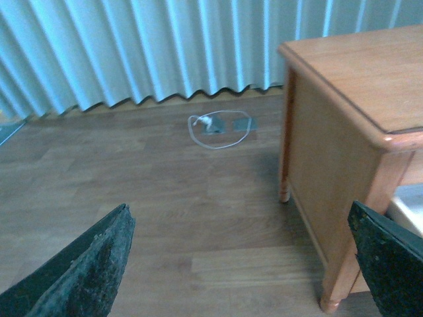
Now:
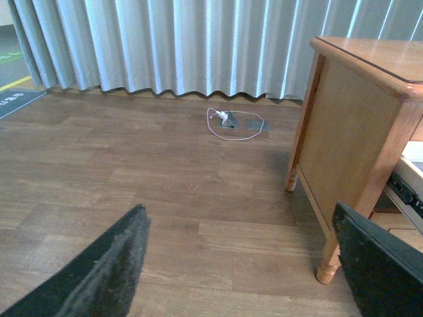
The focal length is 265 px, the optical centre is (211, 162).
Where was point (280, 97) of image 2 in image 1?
[265, 87]
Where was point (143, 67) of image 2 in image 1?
[117, 80]
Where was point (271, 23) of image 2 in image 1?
[242, 10]
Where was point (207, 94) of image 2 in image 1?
[187, 96]
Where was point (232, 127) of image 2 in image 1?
[218, 131]
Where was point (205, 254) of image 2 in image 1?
[201, 296]
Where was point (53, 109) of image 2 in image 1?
[32, 142]
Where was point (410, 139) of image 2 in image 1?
[400, 183]
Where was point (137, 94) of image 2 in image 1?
[117, 108]
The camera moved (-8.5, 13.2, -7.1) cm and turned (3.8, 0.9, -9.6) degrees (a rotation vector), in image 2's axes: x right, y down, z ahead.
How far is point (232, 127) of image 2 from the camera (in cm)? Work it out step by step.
Same point in image 1: (218, 131)
Lens distortion: small
Corrected for the turn = (218, 131) rotated by (-3.8, -0.9, 9.6) degrees = (217, 150)
Disparity in y = 150 − 127 = 23 px
Pixels from centre = 150 − 162 = -12 px
Depth = (focal length × move down − pixels from centre × move ahead) / disparity = (265 × 13.2 − (-12) × (-7.1)) / 23 = (3498 − 85.2) / 23 = 3412.8 / 23 = 148.4 cm
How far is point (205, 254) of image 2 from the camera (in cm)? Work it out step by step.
Same point in image 1: (201, 296)
Lens distortion: small
Corrected for the turn = (201, 296) rotated by (-3.8, -0.9, 9.6) degrees = (172, 315)
Disparity in y = 315 − 254 = 61 px
Pixels from centre = 315 − 162 = 153 px
Depth = (focal length × move down − pixels from centre × move ahead) / disparity = (265 × 13.2 − 153 × (-7.1)) / 61 = (3498 − (-1086.3)) / 61 = 4584.3 / 61 = 75.2 cm
